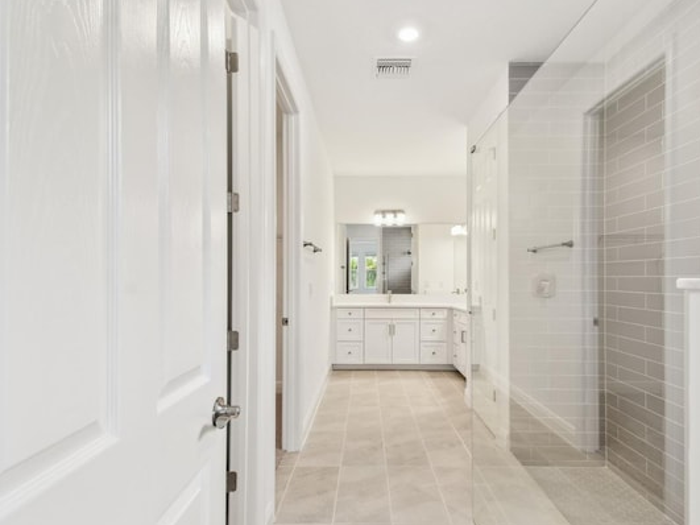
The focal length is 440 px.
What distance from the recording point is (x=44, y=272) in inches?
17.4

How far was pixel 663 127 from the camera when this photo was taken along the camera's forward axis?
1.53m

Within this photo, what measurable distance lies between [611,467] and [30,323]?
203 centimetres

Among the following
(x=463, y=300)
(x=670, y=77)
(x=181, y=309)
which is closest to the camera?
(x=181, y=309)

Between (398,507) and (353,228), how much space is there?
4253 millimetres

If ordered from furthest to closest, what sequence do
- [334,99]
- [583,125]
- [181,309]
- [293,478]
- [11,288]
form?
[334,99] > [293,478] > [583,125] > [181,309] > [11,288]

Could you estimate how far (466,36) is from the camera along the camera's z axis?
2.63m

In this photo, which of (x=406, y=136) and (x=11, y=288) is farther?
(x=406, y=136)

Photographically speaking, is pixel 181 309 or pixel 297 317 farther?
pixel 297 317

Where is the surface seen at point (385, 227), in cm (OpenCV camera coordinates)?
(50, -48, 603)

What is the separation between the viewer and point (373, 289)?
5.94 metres

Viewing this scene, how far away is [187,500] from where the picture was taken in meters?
0.79

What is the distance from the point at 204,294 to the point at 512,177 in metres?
1.97

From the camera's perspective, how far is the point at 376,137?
4.51m

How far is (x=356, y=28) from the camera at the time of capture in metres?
2.58

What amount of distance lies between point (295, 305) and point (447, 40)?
6.25 feet

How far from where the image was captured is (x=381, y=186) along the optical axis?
20.1 feet

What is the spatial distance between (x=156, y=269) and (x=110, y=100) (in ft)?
0.78

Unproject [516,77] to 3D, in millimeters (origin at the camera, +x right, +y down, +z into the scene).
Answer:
(1137, -1266, 2966)

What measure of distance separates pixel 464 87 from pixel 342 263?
3199 millimetres

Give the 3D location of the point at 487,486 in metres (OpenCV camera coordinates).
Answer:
(0.65, 1.06, 2.05)

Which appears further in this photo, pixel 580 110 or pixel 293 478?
pixel 293 478

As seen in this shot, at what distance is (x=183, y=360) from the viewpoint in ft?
2.55
